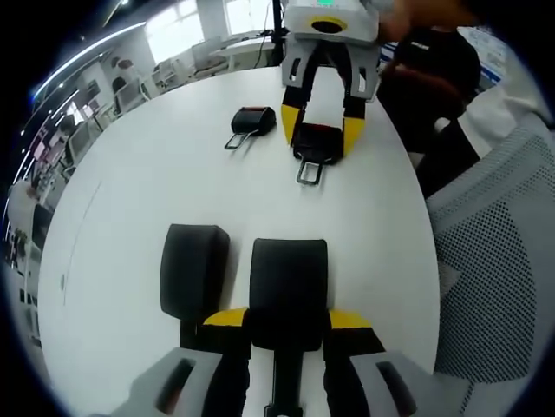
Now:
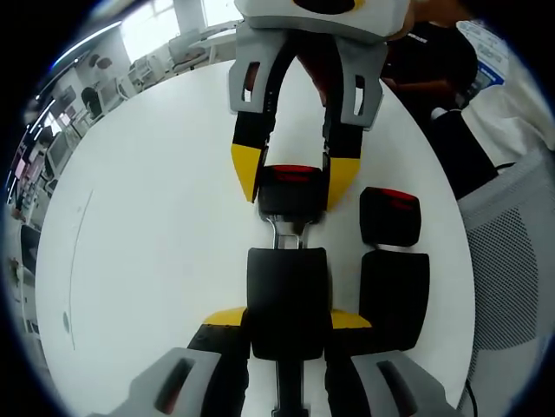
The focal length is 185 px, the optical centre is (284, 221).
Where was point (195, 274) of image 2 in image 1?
[146, 238]
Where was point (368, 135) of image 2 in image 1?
hidden
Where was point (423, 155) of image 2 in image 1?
[387, 150]
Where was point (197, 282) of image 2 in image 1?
[145, 244]
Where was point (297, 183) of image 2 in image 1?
moved
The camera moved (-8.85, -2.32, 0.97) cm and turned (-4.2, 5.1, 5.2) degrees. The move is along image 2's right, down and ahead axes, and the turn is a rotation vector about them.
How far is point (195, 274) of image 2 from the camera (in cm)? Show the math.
Same point in image 1: (146, 238)
Lens distortion: too large to triangulate
Depth by eye ≈ 13.8 cm
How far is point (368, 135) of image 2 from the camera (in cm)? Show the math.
Same point in image 1: hidden, so can't triangulate
Depth by eye ≈ 20.0 cm
